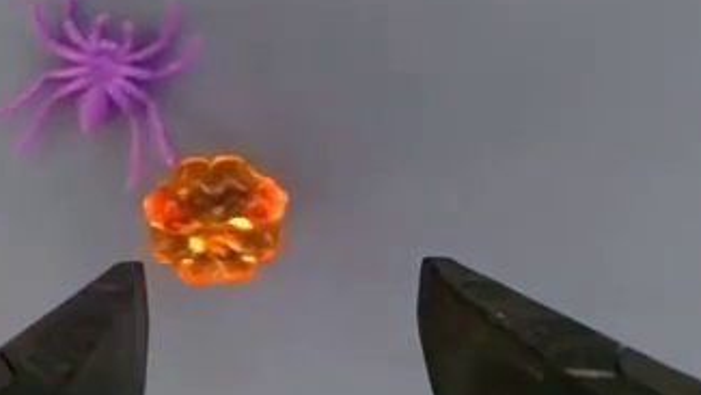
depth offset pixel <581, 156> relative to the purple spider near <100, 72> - 0.025m.
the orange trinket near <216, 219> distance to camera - 0.115m.
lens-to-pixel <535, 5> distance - 0.117m.
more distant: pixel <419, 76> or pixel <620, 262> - Pixel <620, 262>.
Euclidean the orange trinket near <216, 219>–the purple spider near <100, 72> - 0.031m.
